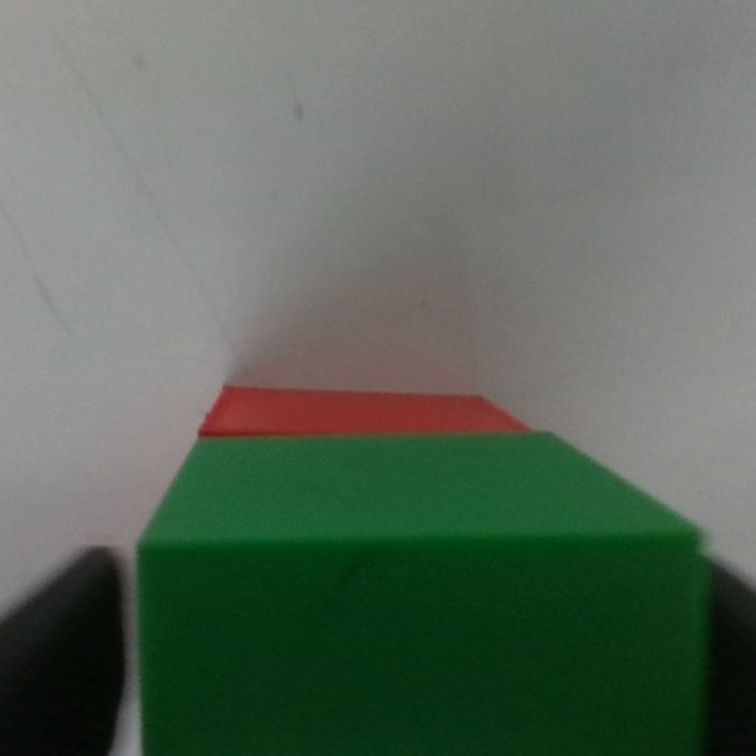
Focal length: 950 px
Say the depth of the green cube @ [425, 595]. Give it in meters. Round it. 0.09 m
